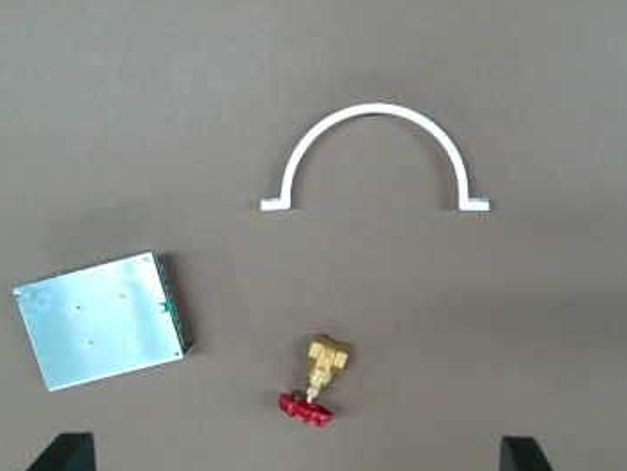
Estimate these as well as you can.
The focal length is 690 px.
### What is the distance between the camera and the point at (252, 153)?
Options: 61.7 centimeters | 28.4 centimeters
61.7 centimeters

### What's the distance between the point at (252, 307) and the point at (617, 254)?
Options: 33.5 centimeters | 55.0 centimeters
33.5 centimeters

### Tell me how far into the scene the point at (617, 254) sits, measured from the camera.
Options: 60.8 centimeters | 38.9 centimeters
60.8 centimeters

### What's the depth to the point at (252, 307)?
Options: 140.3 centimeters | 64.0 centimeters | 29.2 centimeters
64.0 centimeters

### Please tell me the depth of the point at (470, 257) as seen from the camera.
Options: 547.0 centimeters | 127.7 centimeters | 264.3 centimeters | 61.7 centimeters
61.7 centimeters

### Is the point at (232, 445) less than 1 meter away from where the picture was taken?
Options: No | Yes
Yes

